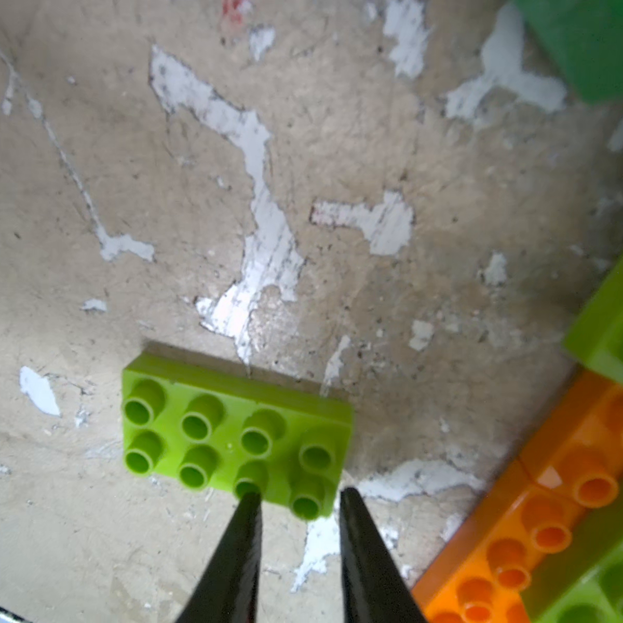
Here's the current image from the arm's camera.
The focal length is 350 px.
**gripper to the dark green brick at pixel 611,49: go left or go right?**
right

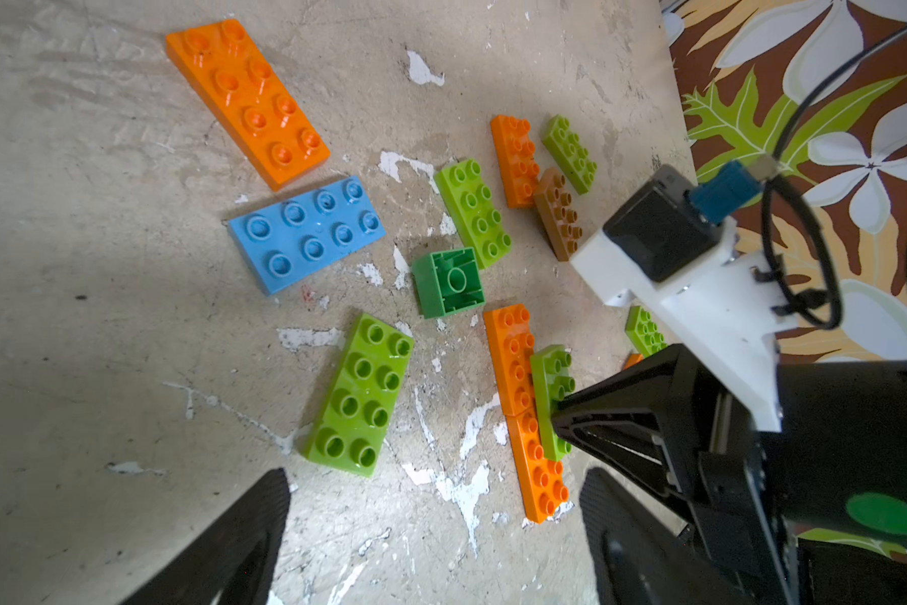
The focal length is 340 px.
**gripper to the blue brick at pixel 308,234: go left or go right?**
left

